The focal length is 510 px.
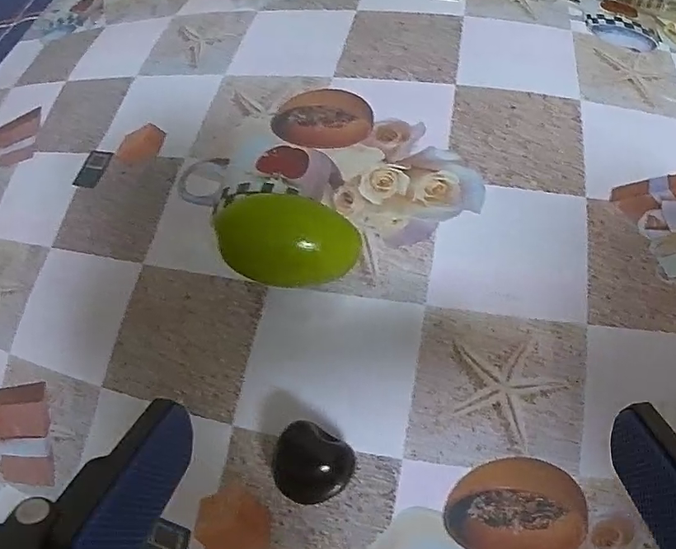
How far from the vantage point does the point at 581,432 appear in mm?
169

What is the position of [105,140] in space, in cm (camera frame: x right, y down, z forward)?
(-14.1, -7.8, 27.4)

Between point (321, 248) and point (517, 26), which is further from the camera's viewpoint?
point (517, 26)

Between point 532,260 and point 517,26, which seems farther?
point 517,26

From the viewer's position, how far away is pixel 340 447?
16.6 cm

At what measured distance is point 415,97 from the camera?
249 millimetres

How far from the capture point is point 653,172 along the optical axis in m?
0.21

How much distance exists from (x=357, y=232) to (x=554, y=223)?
0.09 meters

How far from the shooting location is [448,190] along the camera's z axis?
223 mm

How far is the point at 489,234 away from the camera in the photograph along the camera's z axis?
0.690 feet

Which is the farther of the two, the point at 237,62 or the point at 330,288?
the point at 237,62

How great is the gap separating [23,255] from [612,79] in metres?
0.34

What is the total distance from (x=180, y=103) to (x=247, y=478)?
208 millimetres

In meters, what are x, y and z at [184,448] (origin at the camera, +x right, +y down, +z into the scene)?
(-0.036, 0.039, 0.107)

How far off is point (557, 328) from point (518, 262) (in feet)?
0.11

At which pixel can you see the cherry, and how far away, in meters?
[312,462], 0.161 meters

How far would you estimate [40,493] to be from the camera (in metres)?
0.19

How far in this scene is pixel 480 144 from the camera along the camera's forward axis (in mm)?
232
